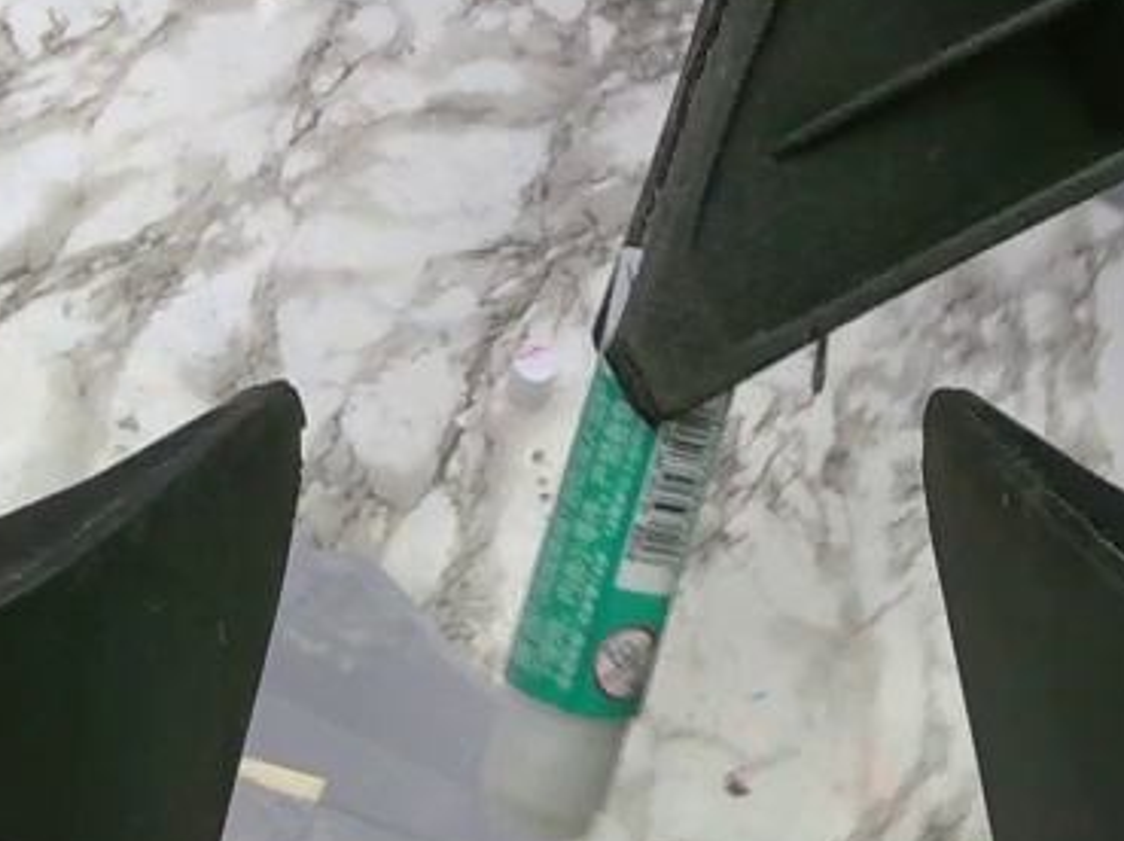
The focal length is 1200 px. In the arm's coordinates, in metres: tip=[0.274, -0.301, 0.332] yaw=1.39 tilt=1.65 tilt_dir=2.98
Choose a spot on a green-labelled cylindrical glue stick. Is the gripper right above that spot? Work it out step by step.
Green-labelled cylindrical glue stick: at (595, 571)
Spot straight below the gripper: (600, 446)
Offset right in the image ≈ 0.002 m
Offset up in the image ≈ -0.012 m
Image right, in the arm's axes = (cos(yaw), sin(yaw)) = (cos(1.39), sin(1.39)) = (0.180, 0.984)
Image up, in the arm's axes = (-sin(yaw), cos(yaw)) = (-0.984, 0.180)
Move = offset right × image right + offset up × image up = 0.002 × (0.180, 0.984) + (-0.012) × (-0.984, 0.180) = (0.012, 0.000) m
New position = tip + move = (0.274, -0.301) + (0.012, 0.000) = (0.286, -0.301) m
Length of the move = √(0.012² + 0.000²) = 0.012 m
Lined up (within 0.02 m)? 0.012 < 0.02, so yes
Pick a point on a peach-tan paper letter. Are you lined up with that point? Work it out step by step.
Peach-tan paper letter: at (281, 778)
Spot straight below the gripper: (600, 446)
Offset right in the image ≈ -0.051 m
Offset up in the image ≈ 0.067 m (as if seen from straight overhead; perspective puts the point's pixel below the landing spot)
Image right, in the arm's axes = (cos(yaw), sin(yaw)) = (cos(1.39), sin(1.39)) = (0.180, 0.984)
Image up, in the arm's axes = (-sin(yaw), cos(yaw)) = (-0.984, 0.180)
Move = offset right × image right + offset up × image up = -0.051 × (0.180, 0.984) + 0.067 × (-0.984, 0.180) = (-0.075, -0.038) m
New position = tip + move = (0.274, -0.301) + (-0.075, -0.038) = (0.199, -0.339) m
Length of the move = √((-0.075)² + (-0.038)²) = 0.084 m
Lined up (within 0.02 m)? 0.084 ≥ 0.02, so no
